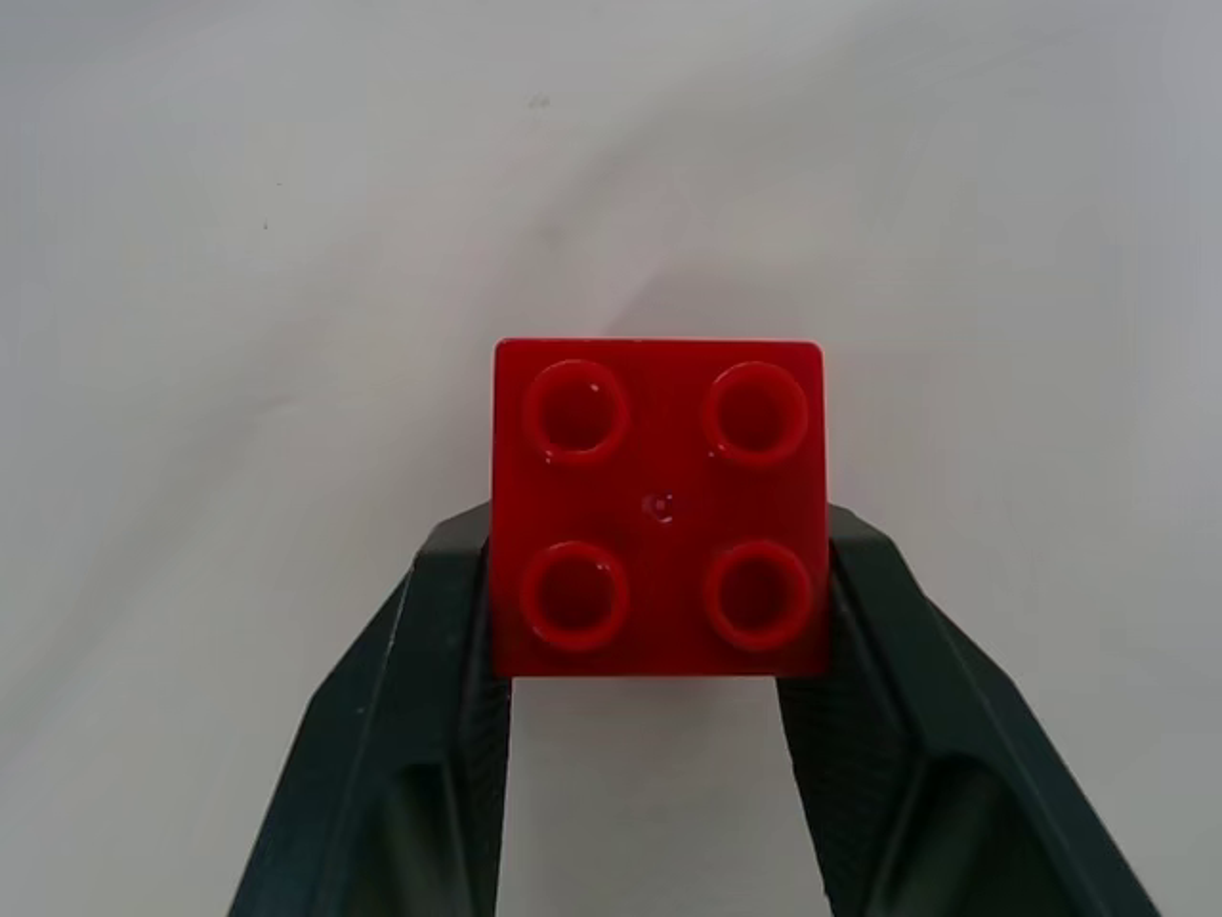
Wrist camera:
Q1. To pick up the red cube, how wide is it across? [cm] Round it. Reply in plain English.
A1. About 3 centimeters.

